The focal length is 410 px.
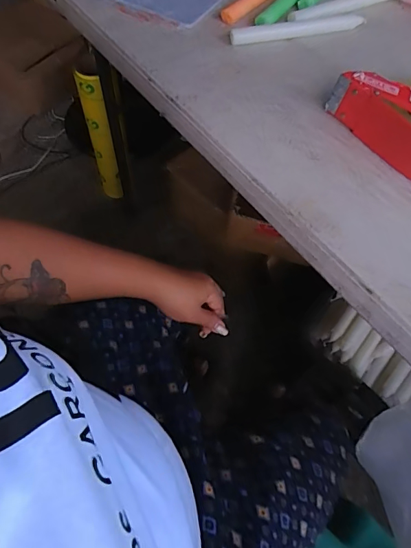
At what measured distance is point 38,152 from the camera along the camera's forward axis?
1.39 m

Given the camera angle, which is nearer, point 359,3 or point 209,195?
point 359,3

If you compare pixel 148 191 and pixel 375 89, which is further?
pixel 148 191

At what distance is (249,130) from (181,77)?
121 mm

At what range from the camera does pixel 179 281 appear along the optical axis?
0.48 meters

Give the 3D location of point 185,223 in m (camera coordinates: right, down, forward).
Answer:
(-0.058, -0.153, 1.163)

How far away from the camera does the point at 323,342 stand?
862 mm

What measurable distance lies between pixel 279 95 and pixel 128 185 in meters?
0.84

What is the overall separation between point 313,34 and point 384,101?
216 mm

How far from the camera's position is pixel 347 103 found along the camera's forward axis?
0.43 m

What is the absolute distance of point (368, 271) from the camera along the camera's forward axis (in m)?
0.39

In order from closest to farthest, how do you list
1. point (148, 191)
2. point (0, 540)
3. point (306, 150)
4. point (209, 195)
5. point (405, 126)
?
point (0, 540) → point (405, 126) → point (306, 150) → point (209, 195) → point (148, 191)

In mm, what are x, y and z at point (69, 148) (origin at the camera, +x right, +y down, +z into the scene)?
(-500, -468, 1436)

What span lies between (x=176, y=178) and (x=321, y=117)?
0.69 meters

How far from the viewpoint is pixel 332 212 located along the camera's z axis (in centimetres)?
41.5

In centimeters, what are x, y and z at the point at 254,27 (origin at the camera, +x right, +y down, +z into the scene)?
(6.9, -34.7, 52.0)

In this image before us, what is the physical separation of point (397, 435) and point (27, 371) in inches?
15.34

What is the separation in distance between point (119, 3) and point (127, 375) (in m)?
0.52

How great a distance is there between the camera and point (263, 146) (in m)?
0.45

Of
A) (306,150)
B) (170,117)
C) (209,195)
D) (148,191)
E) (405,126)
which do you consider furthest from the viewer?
(148,191)

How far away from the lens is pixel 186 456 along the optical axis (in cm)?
46.5

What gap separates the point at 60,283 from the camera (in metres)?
0.41
